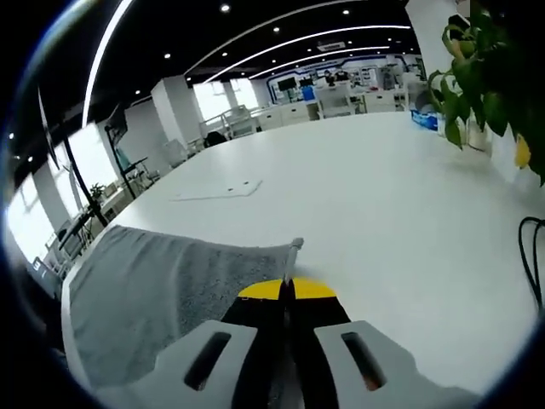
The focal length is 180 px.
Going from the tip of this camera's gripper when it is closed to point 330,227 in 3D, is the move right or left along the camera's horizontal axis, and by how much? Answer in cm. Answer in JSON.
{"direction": "right", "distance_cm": 4.3}

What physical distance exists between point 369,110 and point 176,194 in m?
2.49

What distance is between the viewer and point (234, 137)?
287.0cm

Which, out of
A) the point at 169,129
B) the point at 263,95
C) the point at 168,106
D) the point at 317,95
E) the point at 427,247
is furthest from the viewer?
the point at 263,95

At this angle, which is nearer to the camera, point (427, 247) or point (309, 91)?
point (427, 247)

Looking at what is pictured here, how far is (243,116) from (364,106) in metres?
1.91

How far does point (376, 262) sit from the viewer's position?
0.14 meters

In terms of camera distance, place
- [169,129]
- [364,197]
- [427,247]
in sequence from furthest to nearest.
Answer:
[169,129] > [364,197] > [427,247]

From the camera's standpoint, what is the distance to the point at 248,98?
5.78 meters

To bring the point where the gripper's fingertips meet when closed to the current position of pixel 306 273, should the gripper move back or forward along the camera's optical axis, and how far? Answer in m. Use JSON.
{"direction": "forward", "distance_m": 0.027}

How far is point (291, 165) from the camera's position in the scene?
377 mm

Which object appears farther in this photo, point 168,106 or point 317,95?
point 168,106

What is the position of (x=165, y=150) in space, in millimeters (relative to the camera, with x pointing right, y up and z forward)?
(-2470, 1035, 3156)

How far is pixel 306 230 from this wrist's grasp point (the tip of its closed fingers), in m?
0.08

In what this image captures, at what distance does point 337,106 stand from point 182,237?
102.51 inches

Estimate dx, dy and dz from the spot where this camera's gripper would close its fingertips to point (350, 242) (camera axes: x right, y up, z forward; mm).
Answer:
(57, 12, 41)

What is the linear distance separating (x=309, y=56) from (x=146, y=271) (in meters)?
7.19

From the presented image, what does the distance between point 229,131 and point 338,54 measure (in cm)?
537.1

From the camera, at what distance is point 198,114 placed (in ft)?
14.04

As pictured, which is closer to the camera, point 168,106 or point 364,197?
point 364,197

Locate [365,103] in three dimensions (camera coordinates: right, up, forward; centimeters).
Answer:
(113.6, 130.5, 202.9)

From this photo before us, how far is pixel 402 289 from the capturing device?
10.8 centimetres

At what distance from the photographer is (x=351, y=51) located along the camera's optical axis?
4508 mm

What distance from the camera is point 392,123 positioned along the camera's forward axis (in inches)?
18.75

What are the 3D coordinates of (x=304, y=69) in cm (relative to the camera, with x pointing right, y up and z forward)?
(80.7, 473.7, 533.6)

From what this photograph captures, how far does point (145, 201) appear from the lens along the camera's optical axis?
0.56 meters

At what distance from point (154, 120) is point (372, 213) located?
5622 millimetres
